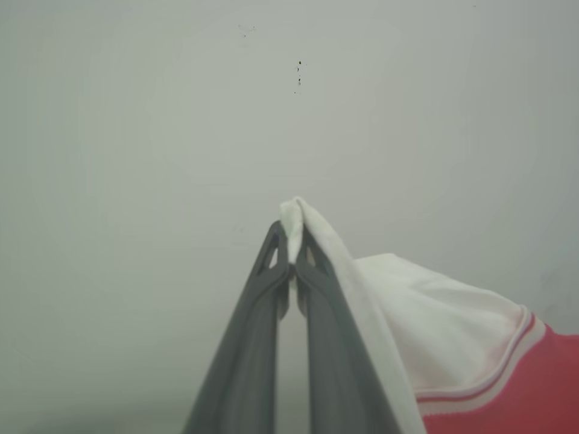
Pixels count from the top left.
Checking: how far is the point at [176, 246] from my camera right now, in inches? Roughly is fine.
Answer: 21 inches, roughly.
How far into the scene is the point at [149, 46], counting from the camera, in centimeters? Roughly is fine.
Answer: Looks like 45 centimeters.
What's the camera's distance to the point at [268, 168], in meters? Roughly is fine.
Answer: The camera is 0.51 meters from the point at [268, 168].
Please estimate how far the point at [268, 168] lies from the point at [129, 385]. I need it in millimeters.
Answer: About 503 millimeters apart.
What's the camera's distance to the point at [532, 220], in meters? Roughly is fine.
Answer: 0.58 meters.
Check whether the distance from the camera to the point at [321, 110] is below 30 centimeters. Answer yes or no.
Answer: No.
